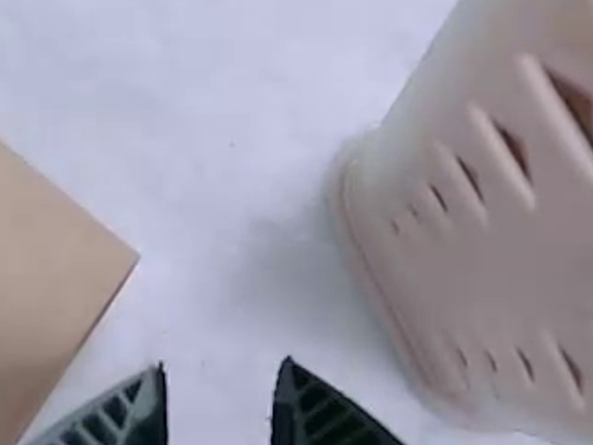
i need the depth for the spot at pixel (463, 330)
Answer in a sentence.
The camera is separated from the spot at pixel (463, 330) by 14.3cm.
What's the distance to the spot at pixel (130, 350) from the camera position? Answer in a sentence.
The camera sees the spot at pixel (130, 350) at a depth of 17.3cm.
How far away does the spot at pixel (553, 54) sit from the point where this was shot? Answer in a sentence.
The spot at pixel (553, 54) appears at a camera distance of 8.4cm.
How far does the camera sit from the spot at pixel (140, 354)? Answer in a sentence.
Measured from the camera, the spot at pixel (140, 354) is 17.3cm away.
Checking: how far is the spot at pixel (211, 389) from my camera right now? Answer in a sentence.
The camera is separated from the spot at pixel (211, 389) by 17.5cm.
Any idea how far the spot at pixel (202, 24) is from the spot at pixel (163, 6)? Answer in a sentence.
The actual distance between the spot at pixel (202, 24) and the spot at pixel (163, 6) is close to 0.9cm.
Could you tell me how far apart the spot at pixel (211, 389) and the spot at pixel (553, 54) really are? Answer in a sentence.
In the real scene, the spot at pixel (211, 389) and the spot at pixel (553, 54) are separated by 11.2cm, point to point.
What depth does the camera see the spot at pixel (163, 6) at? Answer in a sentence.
From where the picture was taken, the spot at pixel (163, 6) is about 18.0cm away.
